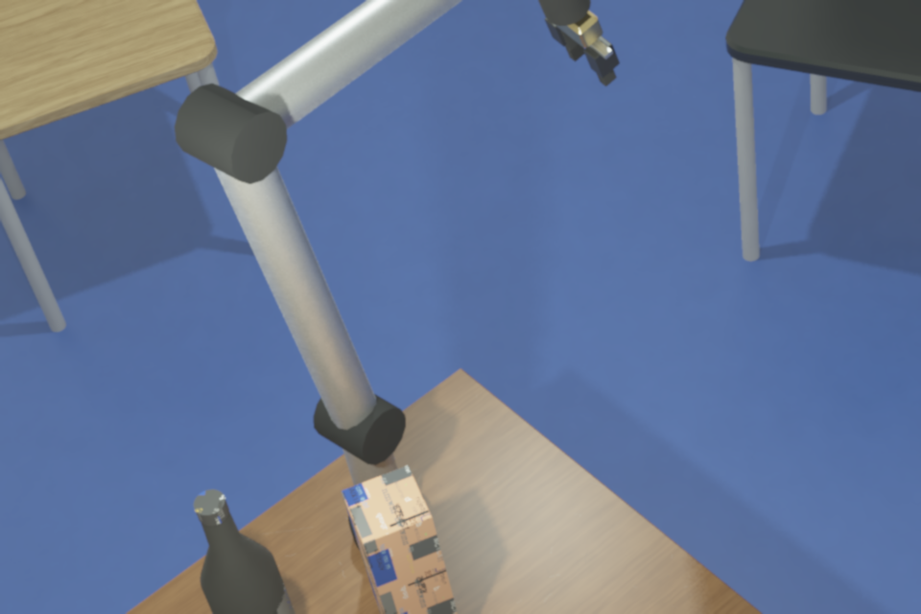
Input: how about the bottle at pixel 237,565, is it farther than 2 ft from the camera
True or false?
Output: True.
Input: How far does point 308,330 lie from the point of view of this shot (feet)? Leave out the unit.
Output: 5.7
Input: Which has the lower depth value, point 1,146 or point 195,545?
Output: point 195,545
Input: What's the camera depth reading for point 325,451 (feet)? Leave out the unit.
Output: 9.6
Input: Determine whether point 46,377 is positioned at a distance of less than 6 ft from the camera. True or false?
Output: False.
